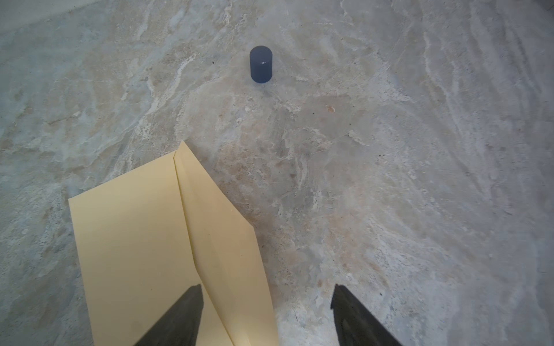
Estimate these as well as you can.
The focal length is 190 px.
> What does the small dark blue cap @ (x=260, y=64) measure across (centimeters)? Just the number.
2.5
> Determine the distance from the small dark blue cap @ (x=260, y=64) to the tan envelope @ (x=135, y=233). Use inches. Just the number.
8.0
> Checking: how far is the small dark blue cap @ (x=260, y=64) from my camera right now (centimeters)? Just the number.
20.8
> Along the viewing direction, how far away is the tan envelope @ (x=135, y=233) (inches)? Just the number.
7.0
